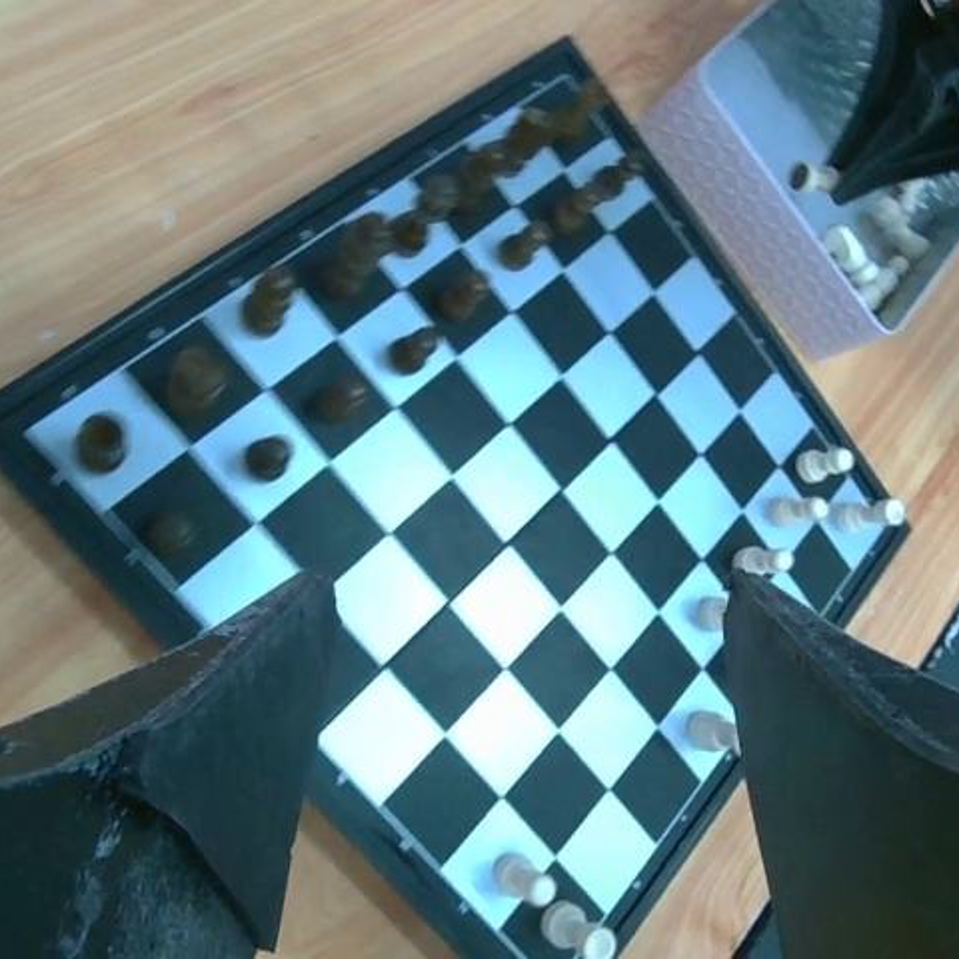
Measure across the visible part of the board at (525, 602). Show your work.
Actual span ≈ 31.2 cm
Endpoints: (262, 228), (692, 839)
Span in the image = √((692 − 262)² + (839 − 228)²) = 747 px
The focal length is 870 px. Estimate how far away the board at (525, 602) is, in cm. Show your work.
Depth = focal length × actual span ÷ span in the image = 870 × 31.2 ÷ 747 = 36.3 cm
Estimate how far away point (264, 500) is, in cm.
31.5
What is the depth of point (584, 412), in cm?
38.6
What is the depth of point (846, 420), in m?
0.50
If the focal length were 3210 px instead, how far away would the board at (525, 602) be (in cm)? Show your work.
Depth = focal length × actual span ÷ span in the image = 3210 × 31.2 ÷ 747 = 134.1 cm
